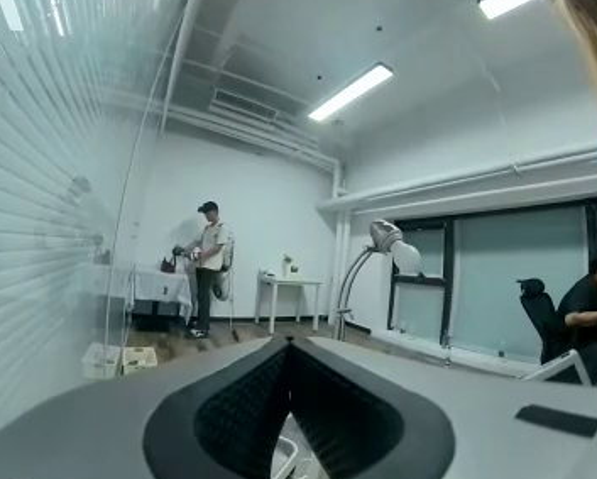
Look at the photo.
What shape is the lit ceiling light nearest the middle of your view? It is a long, narrow rectangle.
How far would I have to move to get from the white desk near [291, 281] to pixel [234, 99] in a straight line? Approximately 2.6m.
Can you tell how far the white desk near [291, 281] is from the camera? Approximately 3.7m.
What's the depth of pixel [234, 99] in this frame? Approximately 2.9m.
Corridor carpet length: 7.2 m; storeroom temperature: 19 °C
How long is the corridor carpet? 7.2 m
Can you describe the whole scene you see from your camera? I see a white-walled room with pipes along the walls, bright ceiling lights and a dark wood-look floor. A person in a dark cap stands by a cloth-covered table on the left, and another person is partly visible by a black chair at the right edge. A bendy-necked lamp and large windows are also in view, with dark gripper parts close to my camera at the bottom.
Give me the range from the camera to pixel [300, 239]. Approximately 4.3m.
